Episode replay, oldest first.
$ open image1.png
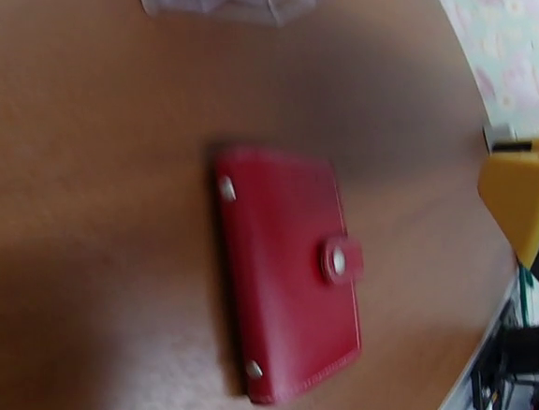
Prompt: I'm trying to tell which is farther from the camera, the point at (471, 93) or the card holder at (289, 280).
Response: The point at (471, 93).

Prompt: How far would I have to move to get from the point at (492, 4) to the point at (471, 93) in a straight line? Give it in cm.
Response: 22.7 cm.

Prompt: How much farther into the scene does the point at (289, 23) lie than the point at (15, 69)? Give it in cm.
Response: 11.2 cm.

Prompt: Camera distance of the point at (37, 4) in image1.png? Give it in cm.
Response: 11.9 cm.

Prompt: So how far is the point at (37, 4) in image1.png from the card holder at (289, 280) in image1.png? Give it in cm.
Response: 15.5 cm.

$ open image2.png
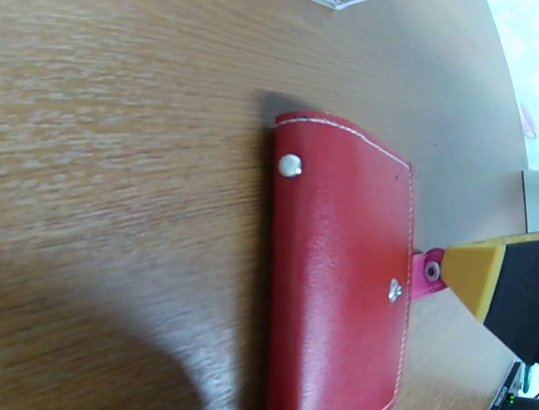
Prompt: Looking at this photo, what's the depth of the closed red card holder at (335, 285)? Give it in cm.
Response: 10.9 cm.

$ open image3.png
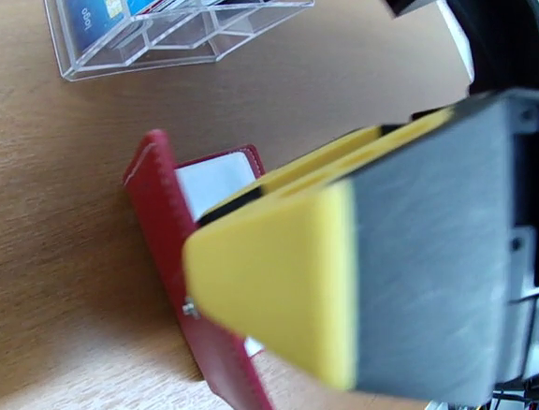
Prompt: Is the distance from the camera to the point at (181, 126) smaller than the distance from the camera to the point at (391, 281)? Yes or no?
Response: No.

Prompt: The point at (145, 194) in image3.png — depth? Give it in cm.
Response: 14.1 cm.

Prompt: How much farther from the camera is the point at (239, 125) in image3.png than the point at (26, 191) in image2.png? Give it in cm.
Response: 14.6 cm.

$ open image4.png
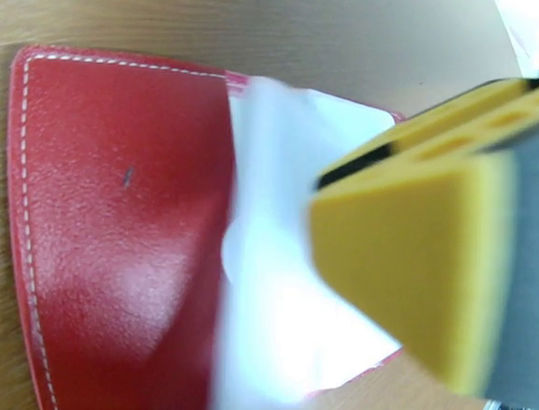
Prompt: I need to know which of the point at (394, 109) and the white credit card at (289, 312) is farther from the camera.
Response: The point at (394, 109).

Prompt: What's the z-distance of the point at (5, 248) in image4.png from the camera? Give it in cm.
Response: 7.0 cm.

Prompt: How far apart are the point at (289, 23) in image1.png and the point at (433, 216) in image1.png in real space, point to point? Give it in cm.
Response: 18.6 cm.

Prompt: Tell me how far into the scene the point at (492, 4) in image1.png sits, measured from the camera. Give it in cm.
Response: 54.6 cm.

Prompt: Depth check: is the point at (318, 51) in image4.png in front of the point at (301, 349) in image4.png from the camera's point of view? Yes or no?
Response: No.

